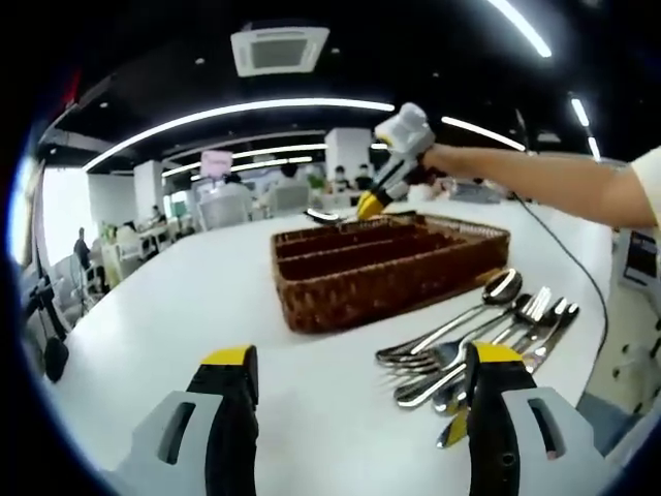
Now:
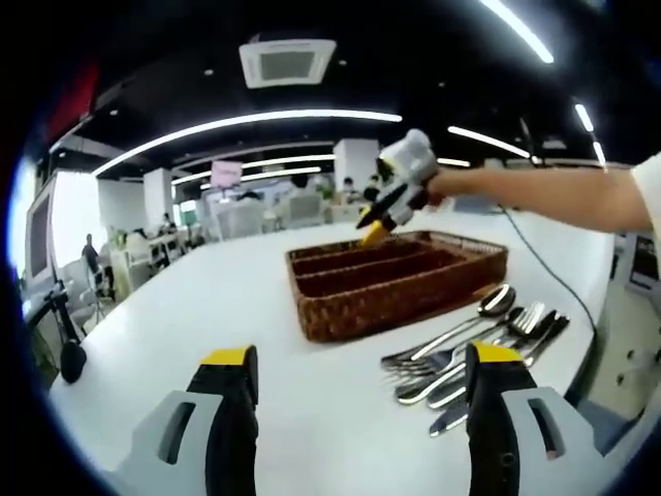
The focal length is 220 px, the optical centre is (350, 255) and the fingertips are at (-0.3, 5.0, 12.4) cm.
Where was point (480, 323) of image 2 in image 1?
[486, 310]
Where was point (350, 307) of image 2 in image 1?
[339, 293]
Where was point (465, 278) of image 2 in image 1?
[466, 261]
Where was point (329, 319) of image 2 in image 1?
[315, 307]
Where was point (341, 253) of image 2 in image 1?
[329, 235]
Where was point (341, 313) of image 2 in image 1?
[328, 300]
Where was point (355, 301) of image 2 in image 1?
[345, 285]
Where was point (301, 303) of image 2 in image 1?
[281, 287]
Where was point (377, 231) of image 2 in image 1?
[371, 205]
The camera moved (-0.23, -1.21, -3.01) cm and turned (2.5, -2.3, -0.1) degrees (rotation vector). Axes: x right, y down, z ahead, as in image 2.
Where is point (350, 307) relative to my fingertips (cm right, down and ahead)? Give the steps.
Same point in image 1: (339, 293)
Lens distortion: small
With the camera's turn undone = (339, 293) rotated by (-2.5, 2.3, 0.1) degrees = (348, 303)
Shift in y = 303 − 307 = -4 px, too small to triangulate
Depth by eye ≈ 21.9 cm
Right of the camera = (x − centre x) × depth ÷ focal length = (350 − 350) × 21.9 ÷ 220 = 0.0 cm
Down from the camera = (y − centre y) × depth ÷ focal length = (307 − 255) × 21.9 ÷ 220 = 5.2 cm
From the fingertips = (right, down, depth) − fingertips = (0.0, 5.2, 21.9) − (-0.3, 5.0, 12.4) = (0.3, 0.2, 9.5) cm
If I closed now, would that point be between the fingertips? no
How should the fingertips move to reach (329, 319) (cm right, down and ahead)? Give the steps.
Same point in image 1: (315, 307)
Lens distortion: small
With the camera's turn undone = (315, 307) rotated by (-2.5, 2.3, 0.1) degrees = (324, 317)
Shift in x = 324 − 329 = -5 px, too small to triangulate
Depth by eye ≈ 21.4 cm
Right of the camera ≈ -2.1 cm
Down from the camera ≈ 6.5 cm
From the fingertips = (right, down, depth) − fingertips = (-2.1, 6.5, 21.4) − (-0.3, 5.0, 12.4) = (-1.8, 1.5, 9.0) cm
If I closed now, would that point be between the fingertips? no
